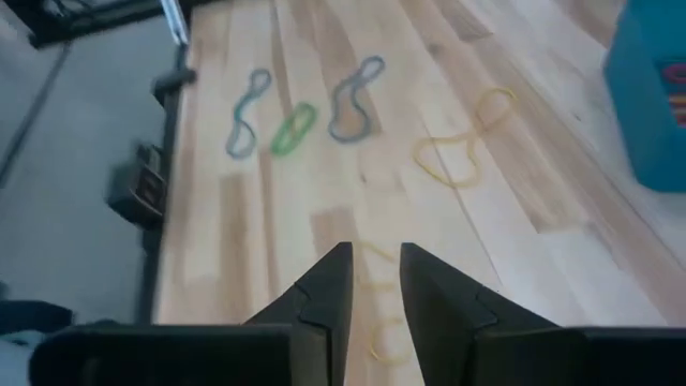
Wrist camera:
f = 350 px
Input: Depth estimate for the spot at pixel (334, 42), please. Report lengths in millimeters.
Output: 470 millimeters
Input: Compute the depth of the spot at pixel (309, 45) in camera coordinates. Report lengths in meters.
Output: 0.476 meters
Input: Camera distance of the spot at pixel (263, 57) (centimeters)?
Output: 47.7 centimeters
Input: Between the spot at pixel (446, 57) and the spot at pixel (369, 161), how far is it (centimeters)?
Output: 17.8 centimeters
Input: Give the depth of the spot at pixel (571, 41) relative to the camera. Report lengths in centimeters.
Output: 39.7 centimeters
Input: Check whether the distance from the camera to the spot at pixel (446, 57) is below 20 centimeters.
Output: Nope
